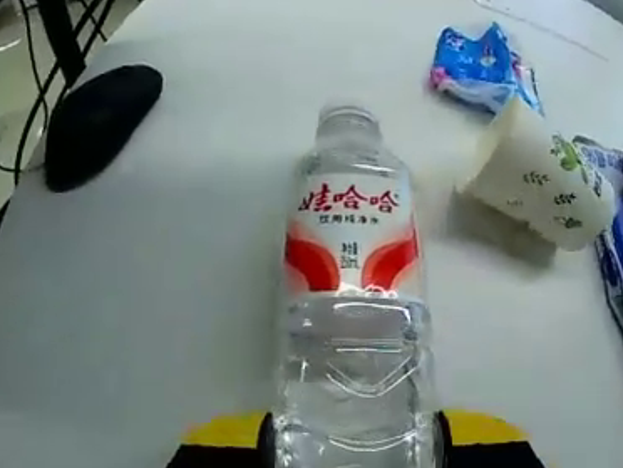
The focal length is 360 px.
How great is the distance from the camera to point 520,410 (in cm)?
13.3

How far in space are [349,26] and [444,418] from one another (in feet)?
1.072

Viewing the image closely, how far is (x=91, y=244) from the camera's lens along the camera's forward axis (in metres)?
0.164

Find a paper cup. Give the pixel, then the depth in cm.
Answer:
(533, 180), 14.4 cm

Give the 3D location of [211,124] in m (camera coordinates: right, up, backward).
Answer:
(-0.064, 0.069, -0.210)

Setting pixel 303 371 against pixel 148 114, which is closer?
pixel 303 371

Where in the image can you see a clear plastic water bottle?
(349, 287)

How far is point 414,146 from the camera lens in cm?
21.3

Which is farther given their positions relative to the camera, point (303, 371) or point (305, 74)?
point (305, 74)

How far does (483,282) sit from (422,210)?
51mm

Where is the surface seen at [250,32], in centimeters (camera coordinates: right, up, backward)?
(-5.9, 17.8, -27.6)

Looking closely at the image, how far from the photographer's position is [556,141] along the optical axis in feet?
0.476

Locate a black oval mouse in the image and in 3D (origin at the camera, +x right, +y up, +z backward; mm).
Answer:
(99, 123), at (-132, 69, -182)

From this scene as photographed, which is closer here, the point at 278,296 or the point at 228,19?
the point at 278,296

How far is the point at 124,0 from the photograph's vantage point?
6.414 ft

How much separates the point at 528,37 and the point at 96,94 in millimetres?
492

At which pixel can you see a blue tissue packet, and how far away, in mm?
(479, 64), 266 mm

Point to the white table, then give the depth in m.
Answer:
[196, 296], 0.155 m

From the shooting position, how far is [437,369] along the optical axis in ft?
0.471

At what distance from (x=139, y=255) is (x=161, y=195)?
37 mm

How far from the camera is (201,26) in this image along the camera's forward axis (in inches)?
11.10

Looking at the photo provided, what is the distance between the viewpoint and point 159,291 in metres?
0.154
